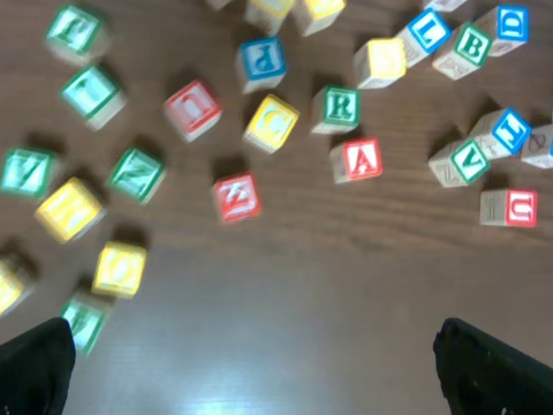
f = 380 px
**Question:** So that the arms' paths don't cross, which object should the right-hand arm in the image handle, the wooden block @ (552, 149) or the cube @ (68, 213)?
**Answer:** The wooden block

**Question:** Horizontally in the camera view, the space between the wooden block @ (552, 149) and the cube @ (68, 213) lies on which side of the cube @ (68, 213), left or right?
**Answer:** Right

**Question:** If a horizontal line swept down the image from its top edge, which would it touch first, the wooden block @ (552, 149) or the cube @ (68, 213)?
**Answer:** The wooden block

